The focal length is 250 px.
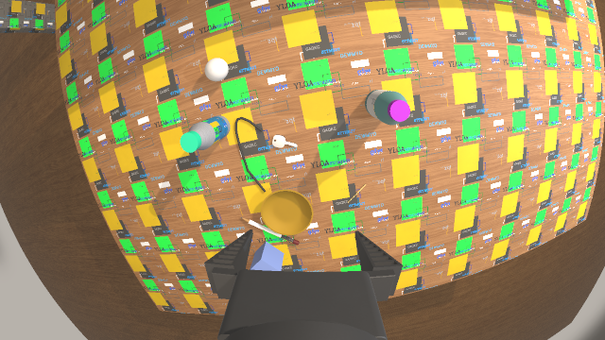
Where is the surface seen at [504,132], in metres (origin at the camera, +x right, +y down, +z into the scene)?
(0.453, -0.084, 0.434)

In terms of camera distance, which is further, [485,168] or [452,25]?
[485,168]

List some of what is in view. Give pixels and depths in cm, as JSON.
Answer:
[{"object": "bottle", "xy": [388, 106], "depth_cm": 33.4}, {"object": "bowl", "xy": [286, 212], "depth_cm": 51.0}, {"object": "key", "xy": [281, 142], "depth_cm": 46.2}, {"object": "ball", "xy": [216, 69], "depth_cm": 38.4}, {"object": "pencil", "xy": [270, 231], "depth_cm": 52.2}, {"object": "block", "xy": [267, 258], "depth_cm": 49.9}]

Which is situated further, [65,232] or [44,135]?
[65,232]

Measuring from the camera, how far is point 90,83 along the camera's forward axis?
430 millimetres

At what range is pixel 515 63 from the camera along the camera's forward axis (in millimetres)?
379

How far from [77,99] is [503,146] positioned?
3.415 feet

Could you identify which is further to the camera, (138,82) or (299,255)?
(299,255)

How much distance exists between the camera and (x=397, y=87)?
1.383 feet

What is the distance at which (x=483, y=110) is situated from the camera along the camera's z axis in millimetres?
422

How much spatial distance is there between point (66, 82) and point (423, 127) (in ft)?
2.842

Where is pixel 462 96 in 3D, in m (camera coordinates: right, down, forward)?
(0.319, -0.146, 0.417)

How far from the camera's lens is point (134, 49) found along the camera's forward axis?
40.7 centimetres

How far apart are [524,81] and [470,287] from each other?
76.15 inches

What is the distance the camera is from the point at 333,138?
18.08 inches

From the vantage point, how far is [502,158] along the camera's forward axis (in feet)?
1.488

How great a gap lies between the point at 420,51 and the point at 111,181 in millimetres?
758

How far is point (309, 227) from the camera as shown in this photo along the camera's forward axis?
1.722 feet
